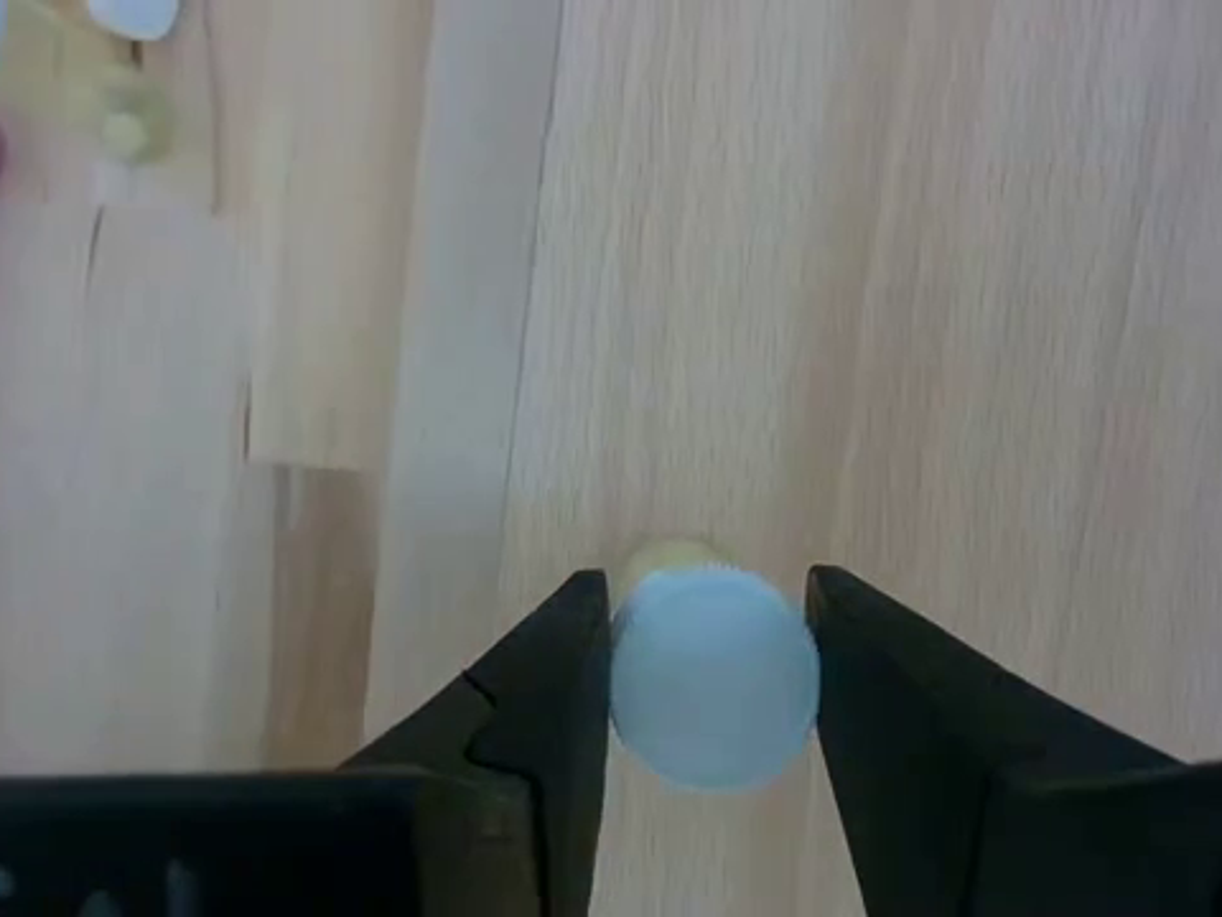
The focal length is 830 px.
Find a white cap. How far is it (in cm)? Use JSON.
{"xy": [716, 666], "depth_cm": 9.7}
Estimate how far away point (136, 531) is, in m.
0.216
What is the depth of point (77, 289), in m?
0.215
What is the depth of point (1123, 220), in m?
0.148
